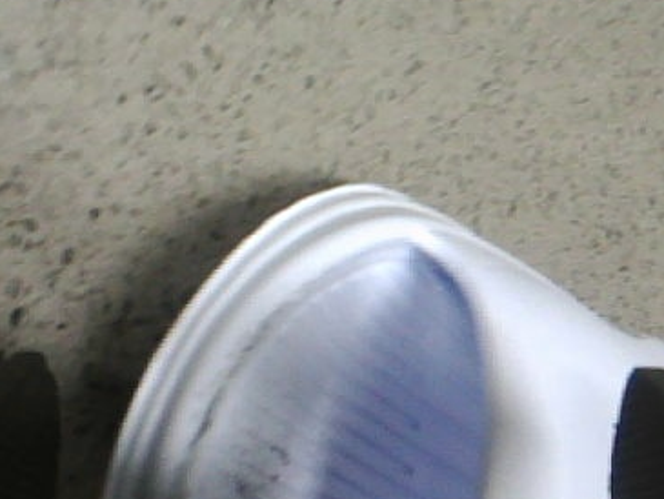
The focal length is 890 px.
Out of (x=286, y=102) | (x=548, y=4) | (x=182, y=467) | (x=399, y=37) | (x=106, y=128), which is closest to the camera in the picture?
(x=182, y=467)

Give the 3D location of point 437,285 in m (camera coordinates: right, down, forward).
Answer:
(0.018, 0.006, 0.155)

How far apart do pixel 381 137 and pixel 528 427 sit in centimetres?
7.1

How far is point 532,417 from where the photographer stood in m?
0.15

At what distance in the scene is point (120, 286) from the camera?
0.487 feet

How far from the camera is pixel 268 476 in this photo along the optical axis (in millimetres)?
137

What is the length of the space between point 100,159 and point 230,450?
0.05 metres

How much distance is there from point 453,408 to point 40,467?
67 mm

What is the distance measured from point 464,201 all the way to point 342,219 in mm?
65

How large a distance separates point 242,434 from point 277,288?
0.02 m

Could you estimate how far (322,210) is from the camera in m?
0.15

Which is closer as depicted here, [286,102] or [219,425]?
[219,425]

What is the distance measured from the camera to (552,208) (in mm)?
230

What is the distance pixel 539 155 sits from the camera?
22.8 centimetres

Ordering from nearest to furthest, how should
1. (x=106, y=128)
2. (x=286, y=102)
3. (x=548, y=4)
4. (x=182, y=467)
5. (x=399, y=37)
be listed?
1. (x=182, y=467)
2. (x=106, y=128)
3. (x=286, y=102)
4. (x=399, y=37)
5. (x=548, y=4)

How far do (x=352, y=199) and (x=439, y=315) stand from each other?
2.5 centimetres

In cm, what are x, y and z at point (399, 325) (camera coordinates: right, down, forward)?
(1.1, 1.3, 15.3)

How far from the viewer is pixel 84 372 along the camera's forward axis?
0.472 feet

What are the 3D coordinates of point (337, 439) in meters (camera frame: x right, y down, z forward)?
(0.001, 0.030, 0.145)

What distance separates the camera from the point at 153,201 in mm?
153

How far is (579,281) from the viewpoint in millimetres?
236

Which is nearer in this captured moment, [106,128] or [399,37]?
[106,128]

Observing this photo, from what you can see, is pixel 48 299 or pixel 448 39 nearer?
pixel 48 299
